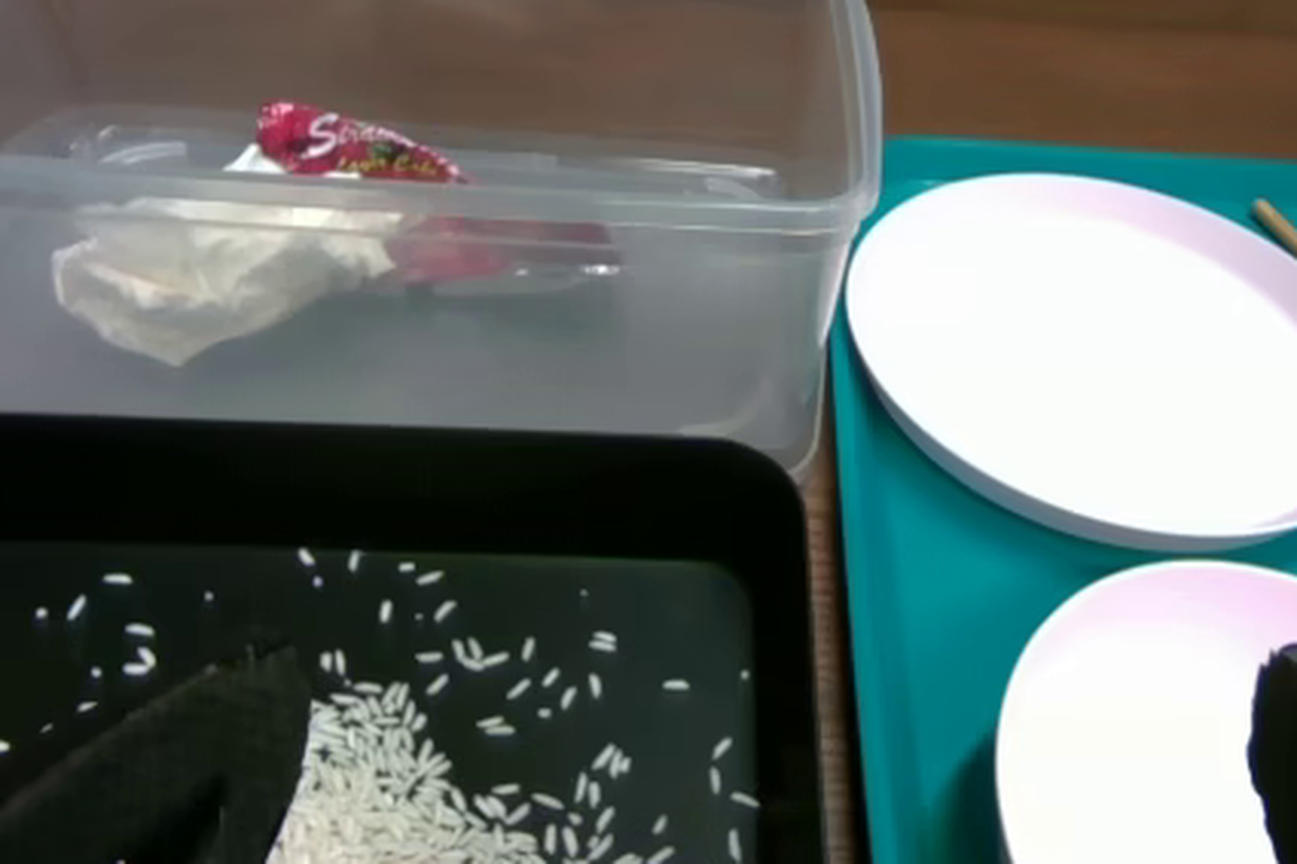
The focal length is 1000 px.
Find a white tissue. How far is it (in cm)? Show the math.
Location: (181, 282)
Edge pixels: (52, 275), (338, 292)
Size in pixels = sqrt((338 - 52)**2 + (292 - 275)**2) = 287 px
True size ~ 7.6 cm
Depth = focal length * true size / size in pixels = 1000 * 7.6 / 287 = 26.5 cm
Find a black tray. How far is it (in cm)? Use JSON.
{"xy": [587, 532], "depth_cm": 26.9}
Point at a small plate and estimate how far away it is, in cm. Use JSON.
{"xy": [1124, 364], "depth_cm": 35.1}
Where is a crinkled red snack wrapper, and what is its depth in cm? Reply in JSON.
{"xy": [315, 145], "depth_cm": 33.3}
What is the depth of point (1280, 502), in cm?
30.6
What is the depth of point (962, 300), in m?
0.366
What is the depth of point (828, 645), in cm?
26.0
